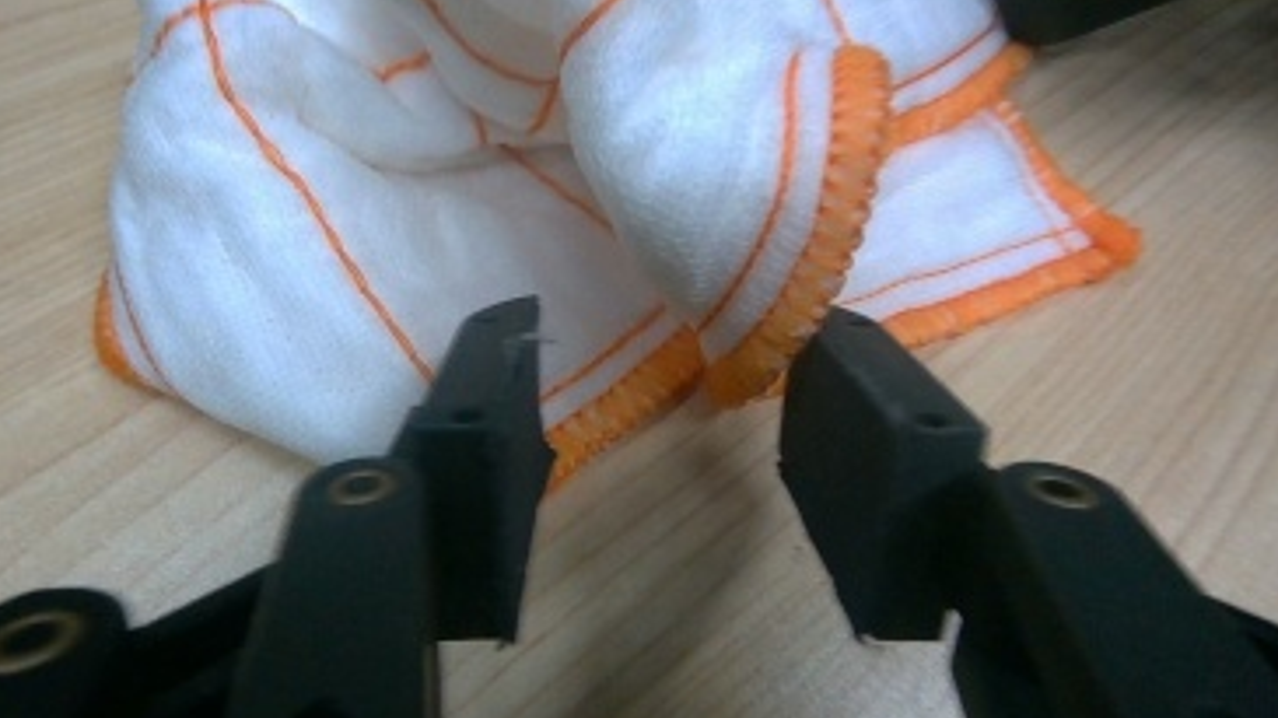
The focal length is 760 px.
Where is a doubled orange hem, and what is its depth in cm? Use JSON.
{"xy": [747, 369], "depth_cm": 8.8}
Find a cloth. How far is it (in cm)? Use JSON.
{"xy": [660, 120], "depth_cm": 9.1}
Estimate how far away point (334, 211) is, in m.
0.114
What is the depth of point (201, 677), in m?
0.062
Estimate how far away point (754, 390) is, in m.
0.090
